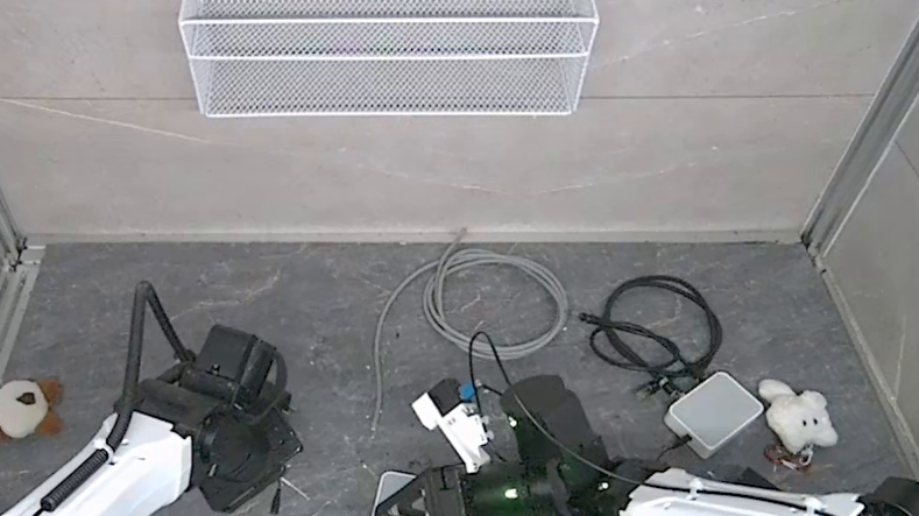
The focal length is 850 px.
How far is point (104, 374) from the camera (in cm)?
108.5
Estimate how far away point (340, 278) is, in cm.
119.5
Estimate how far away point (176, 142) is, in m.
1.149
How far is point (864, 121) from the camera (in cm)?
112.0
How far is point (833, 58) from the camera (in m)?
1.051
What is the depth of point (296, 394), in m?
1.063
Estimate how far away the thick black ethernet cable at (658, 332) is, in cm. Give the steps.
Real size ≈ 17.0 cm
Edge pixels: (614, 288), (703, 377)
Size in pixels = √((703 − 614)² + (377 − 288)²) = 126 px
Depth = focal length × real size ÷ size in pixels = 850 × 17.0 ÷ 126 = 114.7 cm
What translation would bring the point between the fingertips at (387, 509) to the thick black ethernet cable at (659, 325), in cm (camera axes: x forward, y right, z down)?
28.5, 36.7, -17.9
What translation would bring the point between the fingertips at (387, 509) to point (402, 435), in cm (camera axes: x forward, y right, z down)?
18.2, 2.1, -4.8
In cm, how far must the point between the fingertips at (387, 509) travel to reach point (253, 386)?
21.4
